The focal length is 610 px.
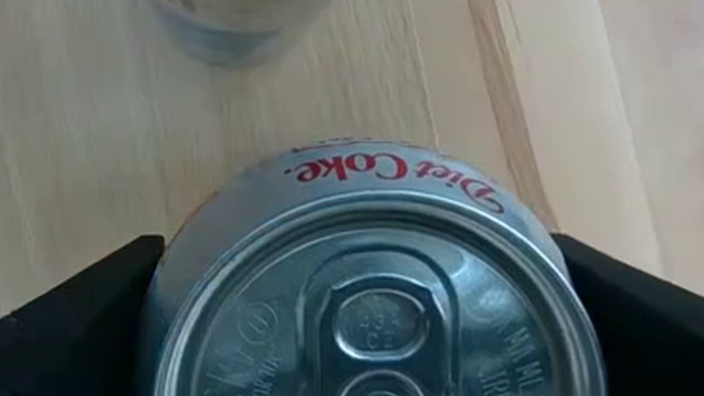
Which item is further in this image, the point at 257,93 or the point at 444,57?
the point at 444,57

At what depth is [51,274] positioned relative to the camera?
0.185 meters

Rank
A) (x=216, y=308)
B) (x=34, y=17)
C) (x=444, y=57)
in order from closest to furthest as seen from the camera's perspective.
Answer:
(x=216, y=308) < (x=34, y=17) < (x=444, y=57)

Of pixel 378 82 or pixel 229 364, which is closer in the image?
pixel 229 364

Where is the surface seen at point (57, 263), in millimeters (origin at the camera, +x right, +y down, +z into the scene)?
(-91, 20, 185)

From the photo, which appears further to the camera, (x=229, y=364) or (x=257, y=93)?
(x=257, y=93)

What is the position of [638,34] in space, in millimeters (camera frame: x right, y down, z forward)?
(120, -69, 263)

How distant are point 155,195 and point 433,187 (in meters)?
0.132

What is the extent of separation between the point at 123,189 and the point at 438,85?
12.9 cm

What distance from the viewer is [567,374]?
8.2 cm

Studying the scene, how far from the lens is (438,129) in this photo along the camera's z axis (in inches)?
9.82

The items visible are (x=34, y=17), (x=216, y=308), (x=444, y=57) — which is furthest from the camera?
(x=444, y=57)

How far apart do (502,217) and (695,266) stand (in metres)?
0.237

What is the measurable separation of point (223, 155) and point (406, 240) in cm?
12.3

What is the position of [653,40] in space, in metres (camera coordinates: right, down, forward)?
(0.127, -0.067, 0.265)

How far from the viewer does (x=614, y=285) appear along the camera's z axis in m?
0.087

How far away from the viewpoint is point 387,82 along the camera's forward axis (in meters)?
0.197

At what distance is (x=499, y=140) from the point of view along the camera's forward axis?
0.255m

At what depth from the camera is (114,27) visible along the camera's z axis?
180 mm

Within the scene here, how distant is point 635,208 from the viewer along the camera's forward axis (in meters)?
0.270

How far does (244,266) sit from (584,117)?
22.1 centimetres

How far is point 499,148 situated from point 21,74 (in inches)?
7.01

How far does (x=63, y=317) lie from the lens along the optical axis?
0.073 m
